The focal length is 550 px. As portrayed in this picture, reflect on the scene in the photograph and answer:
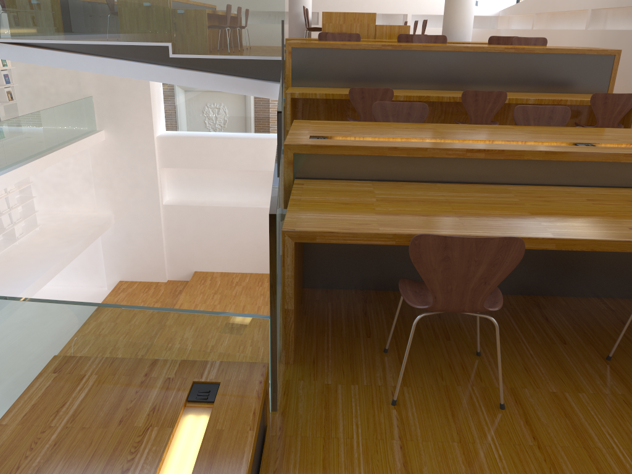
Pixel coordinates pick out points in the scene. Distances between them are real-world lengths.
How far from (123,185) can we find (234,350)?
1200cm

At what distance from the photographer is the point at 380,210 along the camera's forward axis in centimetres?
235

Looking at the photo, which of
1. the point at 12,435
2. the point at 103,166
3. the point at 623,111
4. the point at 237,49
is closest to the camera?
the point at 12,435

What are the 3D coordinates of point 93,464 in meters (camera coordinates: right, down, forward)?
(-0.59, 0.61, 1.46)

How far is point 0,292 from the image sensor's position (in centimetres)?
935

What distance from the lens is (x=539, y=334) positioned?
2.58 m

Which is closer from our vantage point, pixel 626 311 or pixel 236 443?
pixel 236 443

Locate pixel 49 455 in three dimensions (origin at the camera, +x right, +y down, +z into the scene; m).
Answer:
(-0.72, 0.59, 1.48)

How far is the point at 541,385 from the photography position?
7.24 feet

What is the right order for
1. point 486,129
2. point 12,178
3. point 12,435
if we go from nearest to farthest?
point 12,435
point 486,129
point 12,178

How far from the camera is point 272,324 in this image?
188 centimetres

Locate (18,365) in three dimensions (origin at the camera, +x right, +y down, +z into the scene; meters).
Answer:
(-1.12, 0.48, 2.06)

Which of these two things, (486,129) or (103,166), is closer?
(486,129)

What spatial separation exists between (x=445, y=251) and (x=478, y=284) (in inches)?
7.3

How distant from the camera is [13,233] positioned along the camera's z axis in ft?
37.1

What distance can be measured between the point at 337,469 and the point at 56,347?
1106 millimetres

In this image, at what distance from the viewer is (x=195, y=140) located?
12.7 meters

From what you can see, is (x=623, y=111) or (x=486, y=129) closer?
(x=486, y=129)

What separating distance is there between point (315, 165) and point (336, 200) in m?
0.39

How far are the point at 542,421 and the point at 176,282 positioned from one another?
1265 cm

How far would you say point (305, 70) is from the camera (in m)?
5.34

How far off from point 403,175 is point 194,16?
232 inches

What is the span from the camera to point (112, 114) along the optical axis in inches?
489
